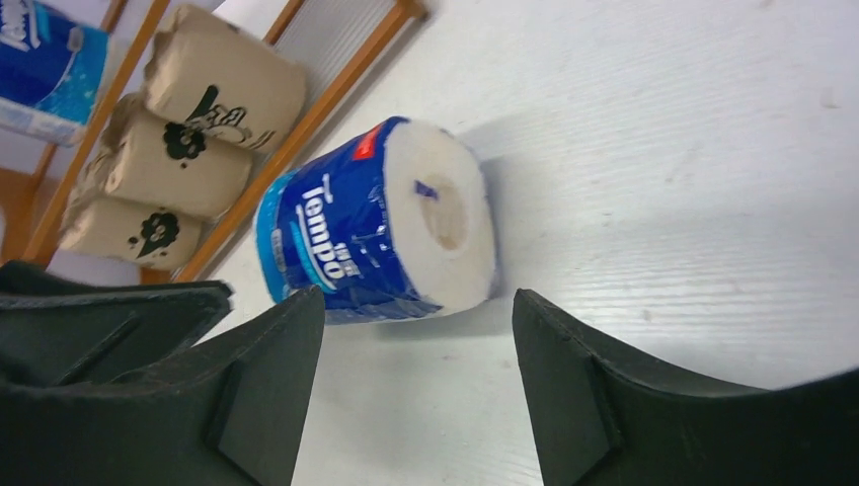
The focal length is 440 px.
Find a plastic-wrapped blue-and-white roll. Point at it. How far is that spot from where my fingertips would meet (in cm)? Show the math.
Where the fingertips would meet: at (417, 296), depth ≈ 14.9 cm
Plastic-wrapped blue-and-white roll: at (374, 222), depth ≈ 20.2 cm
Ahead = object depth - fingertip depth = 20.2 - 14.9 = 5.3 cm
Right of the fingertips ≈ -2.1 cm
Down from the fingertips ≈ -2.7 cm
Straight-line distance = sqrt(ahead^2 + right^2 + down^2) = sqrt(5.3^2 + (-2.1)^2 + (-2.7)^2) = 6.3 cm
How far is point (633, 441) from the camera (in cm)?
6.4
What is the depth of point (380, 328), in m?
0.324
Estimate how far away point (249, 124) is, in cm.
39.9
